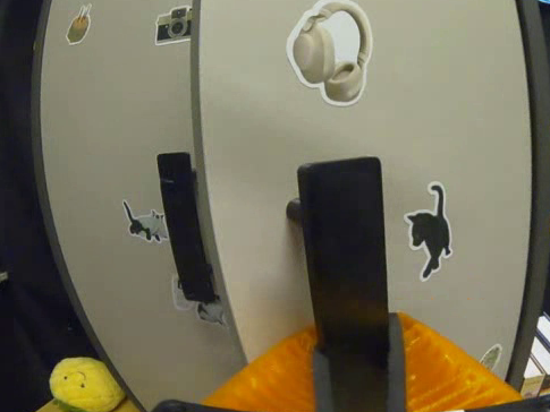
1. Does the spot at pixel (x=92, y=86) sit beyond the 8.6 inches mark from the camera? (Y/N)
N
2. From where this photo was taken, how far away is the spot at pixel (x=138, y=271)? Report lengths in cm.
~12.9 centimeters
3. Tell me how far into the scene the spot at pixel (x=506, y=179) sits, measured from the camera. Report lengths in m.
~0.082 meters
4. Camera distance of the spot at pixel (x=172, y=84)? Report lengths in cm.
~10.6 centimeters
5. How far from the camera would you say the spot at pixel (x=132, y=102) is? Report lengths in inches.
~4.4 inches
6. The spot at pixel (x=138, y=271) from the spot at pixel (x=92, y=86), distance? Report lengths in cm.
~7.7 centimeters
